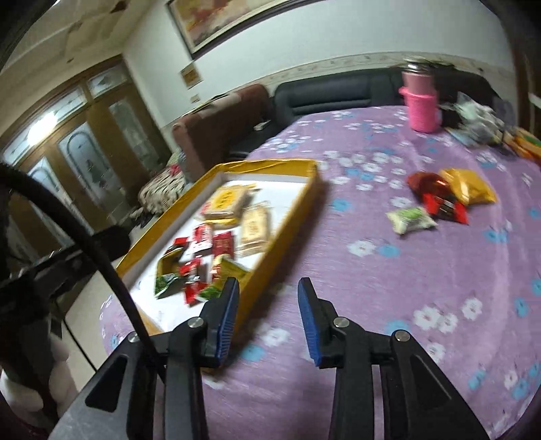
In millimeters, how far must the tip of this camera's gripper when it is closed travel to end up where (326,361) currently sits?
69

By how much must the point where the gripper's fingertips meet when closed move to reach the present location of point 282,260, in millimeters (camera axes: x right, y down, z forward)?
(14, -1, 103)

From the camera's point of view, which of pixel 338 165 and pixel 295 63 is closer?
pixel 338 165

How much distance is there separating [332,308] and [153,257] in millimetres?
317

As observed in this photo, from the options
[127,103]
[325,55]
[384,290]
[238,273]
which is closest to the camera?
[384,290]

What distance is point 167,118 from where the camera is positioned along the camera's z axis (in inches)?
100.34

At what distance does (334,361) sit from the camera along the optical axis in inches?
2.54

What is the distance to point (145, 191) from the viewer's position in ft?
7.103

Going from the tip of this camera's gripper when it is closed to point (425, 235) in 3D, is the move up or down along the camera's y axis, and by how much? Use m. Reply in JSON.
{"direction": "up", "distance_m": 0.029}

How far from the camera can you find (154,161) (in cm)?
274.2

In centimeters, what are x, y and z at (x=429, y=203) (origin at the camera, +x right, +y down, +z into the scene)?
(19.0, -2.9, 19.1)

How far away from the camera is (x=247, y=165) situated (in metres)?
0.379

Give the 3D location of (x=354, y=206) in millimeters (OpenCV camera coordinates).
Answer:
(114, -29, 257)

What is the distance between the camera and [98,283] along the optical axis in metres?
1.828

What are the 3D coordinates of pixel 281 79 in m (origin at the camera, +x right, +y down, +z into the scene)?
(0.111, -1.312, 1.484)

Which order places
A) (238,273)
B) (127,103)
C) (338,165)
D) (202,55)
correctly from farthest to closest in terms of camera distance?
(127,103), (202,55), (338,165), (238,273)

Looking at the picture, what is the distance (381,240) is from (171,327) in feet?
0.836

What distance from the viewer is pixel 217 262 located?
0.246 meters

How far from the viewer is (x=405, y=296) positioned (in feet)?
0.489

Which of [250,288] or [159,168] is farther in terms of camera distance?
[159,168]

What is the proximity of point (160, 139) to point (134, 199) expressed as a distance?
1.025 m

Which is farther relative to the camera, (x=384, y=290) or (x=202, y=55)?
(x=202, y=55)

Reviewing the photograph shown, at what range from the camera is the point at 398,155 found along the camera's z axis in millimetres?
288

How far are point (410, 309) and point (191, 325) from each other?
169mm

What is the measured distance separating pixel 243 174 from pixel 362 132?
303mm

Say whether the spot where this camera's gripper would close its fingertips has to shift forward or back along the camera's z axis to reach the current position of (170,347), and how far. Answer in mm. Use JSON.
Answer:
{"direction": "back", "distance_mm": 68}

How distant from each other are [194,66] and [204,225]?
2.390 meters
